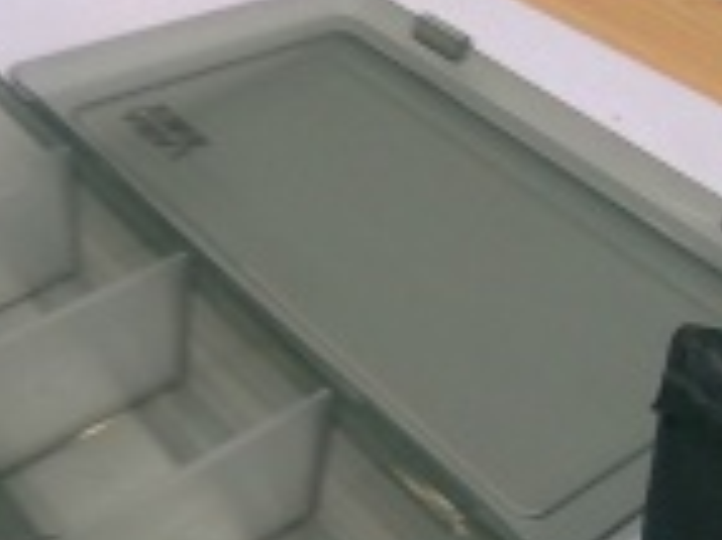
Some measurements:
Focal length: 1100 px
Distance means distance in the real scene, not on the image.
How far would I have to move to get from the point at 239,466 to the point at 426,138 in a straight line? Roughly is fine. Use a full sentence. Answer: The point at 239,466 and the point at 426,138 are 7 inches apart.
the point at 537,370 further from lens than the point at 633,209
Yes or no? Answer: no
Tell me if the point at 426,138 is beyond 30 inches from the camera. Yes or no? Answer: no
distance camera the point at 239,466
Roughly is fine. Use a full sentence. Answer: In camera coordinates, the point at 239,466 has a depth of 8 inches.
Say which is more distant from the camera: the point at 497,497 or the point at 487,300. Use a full sentence. Answer: Of the point at 497,497 and the point at 487,300, the more distant from the viewpoint is the point at 487,300.
So how far away from us is the point at 547,189 in this picture? Roughly is fine. Use a full sentence. Answer: The point at 547,189 appears at a camera distance of 13 inches.
